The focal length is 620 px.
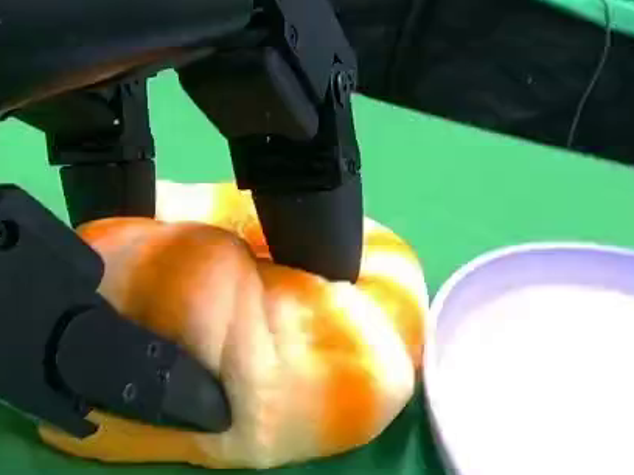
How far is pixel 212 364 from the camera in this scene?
0.412 ft

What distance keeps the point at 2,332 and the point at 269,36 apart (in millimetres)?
68

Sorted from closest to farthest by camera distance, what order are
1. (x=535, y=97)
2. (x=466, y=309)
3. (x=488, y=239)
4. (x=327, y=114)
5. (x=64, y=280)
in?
1. (x=64, y=280)
2. (x=327, y=114)
3. (x=466, y=309)
4. (x=488, y=239)
5. (x=535, y=97)

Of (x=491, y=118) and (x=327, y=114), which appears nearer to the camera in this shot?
(x=327, y=114)

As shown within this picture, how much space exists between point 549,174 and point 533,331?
0.662 feet

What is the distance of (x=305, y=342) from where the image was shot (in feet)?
0.445

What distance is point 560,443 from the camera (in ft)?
0.586

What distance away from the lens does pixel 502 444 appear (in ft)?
0.568

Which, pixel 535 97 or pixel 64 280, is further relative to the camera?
pixel 535 97

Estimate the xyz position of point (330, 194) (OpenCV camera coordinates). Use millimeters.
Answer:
(3, -9, 135)

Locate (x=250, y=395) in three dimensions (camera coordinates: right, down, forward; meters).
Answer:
(-0.014, 0.033, 0.129)

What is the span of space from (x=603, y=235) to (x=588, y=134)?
0.515 meters

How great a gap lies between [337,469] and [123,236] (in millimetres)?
78

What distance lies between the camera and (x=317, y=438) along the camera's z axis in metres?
0.138

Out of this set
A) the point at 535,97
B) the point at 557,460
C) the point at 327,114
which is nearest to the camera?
the point at 327,114

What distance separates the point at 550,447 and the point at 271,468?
80 millimetres

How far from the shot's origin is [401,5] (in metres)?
0.764

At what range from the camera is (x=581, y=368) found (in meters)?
0.212

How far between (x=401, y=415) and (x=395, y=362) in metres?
0.037

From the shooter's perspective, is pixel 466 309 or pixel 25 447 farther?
pixel 466 309

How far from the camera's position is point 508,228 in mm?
309

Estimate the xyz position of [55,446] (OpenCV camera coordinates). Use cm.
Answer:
(-6.0, 4.8, 13.8)

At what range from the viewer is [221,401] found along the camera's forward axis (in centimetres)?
12.8
